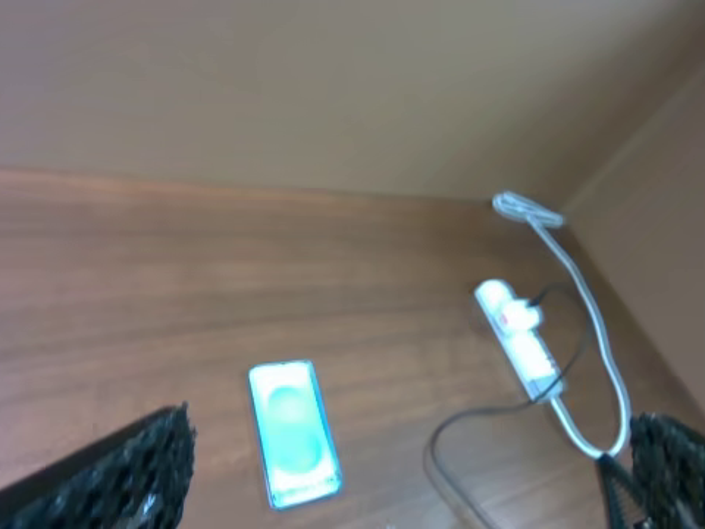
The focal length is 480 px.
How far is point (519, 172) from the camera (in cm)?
95.6
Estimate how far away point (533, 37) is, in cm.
67.9
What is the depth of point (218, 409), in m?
0.47
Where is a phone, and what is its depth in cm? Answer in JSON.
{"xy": [295, 440], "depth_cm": 48.6}
